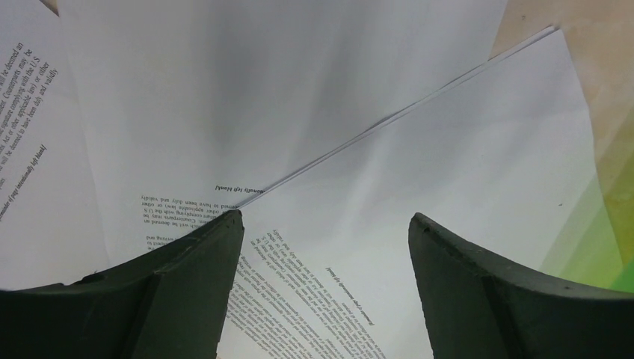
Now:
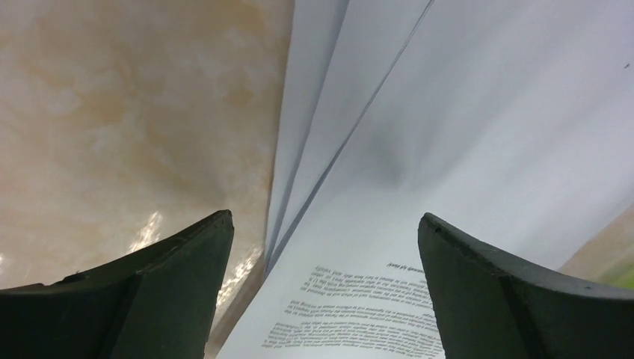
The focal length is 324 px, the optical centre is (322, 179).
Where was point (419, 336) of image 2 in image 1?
[337, 260]
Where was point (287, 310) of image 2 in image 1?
[157, 219]
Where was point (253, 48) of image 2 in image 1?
out of view
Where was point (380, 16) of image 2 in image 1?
out of view
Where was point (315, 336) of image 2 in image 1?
hidden
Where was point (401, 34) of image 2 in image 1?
out of view
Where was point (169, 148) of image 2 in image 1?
out of view
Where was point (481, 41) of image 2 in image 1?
out of view
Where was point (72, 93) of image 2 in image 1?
out of view
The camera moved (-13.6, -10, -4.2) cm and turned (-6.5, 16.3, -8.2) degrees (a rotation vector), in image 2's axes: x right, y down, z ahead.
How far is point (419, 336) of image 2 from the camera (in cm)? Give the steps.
Match in image 1: (337, 260)
Lens distortion: small
Without the rotation = (337, 260) rotated by (6.5, -16.3, 8.2) degrees = (235, 218)
Parallax in x = 235 - 419 = -184 px
Pixels from centre = 235 - 322 = -87 px
Depth = (focal length · move right - pixels from centre · move ahead) / parallax = (324 · (-13.6) - (-87) · (-4.2)) / (-184) = (-4406.4 - 365.4) / (-184) = -4771.8 / (-184) = 25.9 cm
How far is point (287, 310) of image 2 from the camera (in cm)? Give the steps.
Match in image 1: (157, 219)
Lens distortion: small
Without the rotation = (157, 219) rotated by (6.5, -16.3, 8.2) degrees = (16, 150)
Parallax in x = 16 - 287 = -271 px
Pixels from centre = 16 - 322 = -306 px
Depth = (focal length · move right - pixels from centre · move ahead) / parallax = (324 · (-13.6) - (-306) · (-4.2)) / (-271) = (-4406.4 - 1285.2) / (-271) = -5691.6 / (-271) = 21.0 cm
